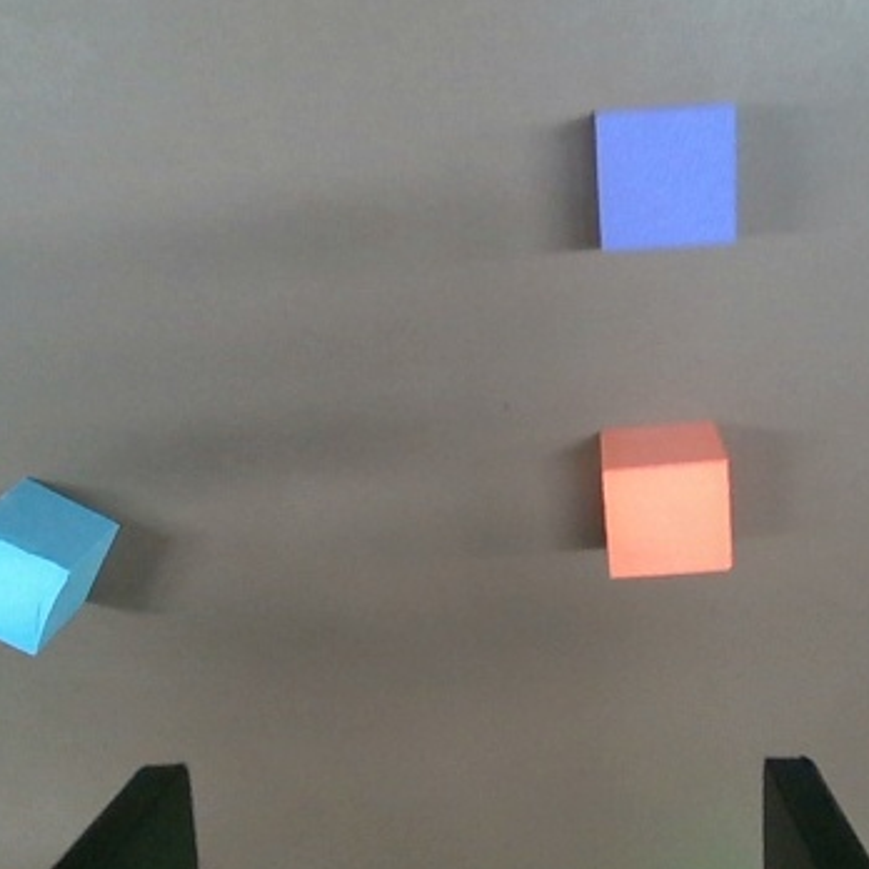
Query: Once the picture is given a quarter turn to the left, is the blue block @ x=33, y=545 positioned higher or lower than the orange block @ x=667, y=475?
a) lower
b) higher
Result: a
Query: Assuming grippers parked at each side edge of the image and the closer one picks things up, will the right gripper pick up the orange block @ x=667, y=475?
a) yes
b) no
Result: a
